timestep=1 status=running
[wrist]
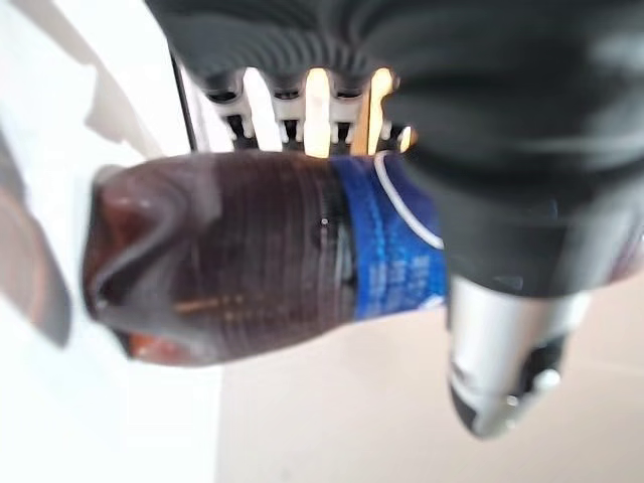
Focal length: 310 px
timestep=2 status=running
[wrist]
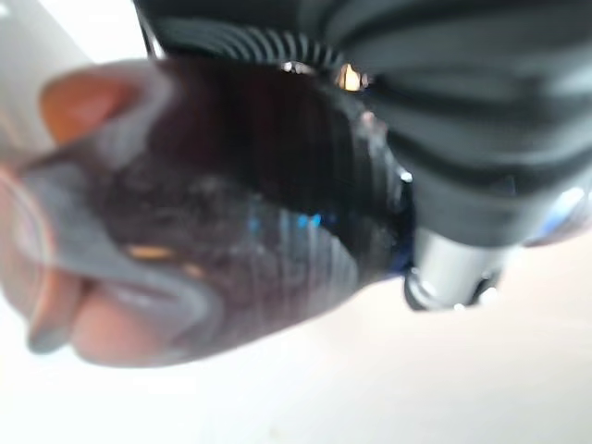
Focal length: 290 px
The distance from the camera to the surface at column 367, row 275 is 9 cm.
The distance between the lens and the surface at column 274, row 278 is 8 cm.
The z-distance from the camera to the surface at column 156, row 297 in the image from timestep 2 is 7 cm.
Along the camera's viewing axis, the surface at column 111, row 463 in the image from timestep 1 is 8 cm out.
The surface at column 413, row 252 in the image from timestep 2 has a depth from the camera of 9 cm.
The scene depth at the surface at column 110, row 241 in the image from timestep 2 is 7 cm.
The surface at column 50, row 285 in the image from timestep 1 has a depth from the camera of 6 cm.
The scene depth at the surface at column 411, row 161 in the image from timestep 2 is 6 cm.
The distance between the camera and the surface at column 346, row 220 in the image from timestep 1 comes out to 8 cm.
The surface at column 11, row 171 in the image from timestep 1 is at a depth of 5 cm.
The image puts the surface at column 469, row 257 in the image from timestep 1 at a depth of 6 cm.
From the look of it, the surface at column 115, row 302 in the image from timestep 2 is 7 cm from the camera.
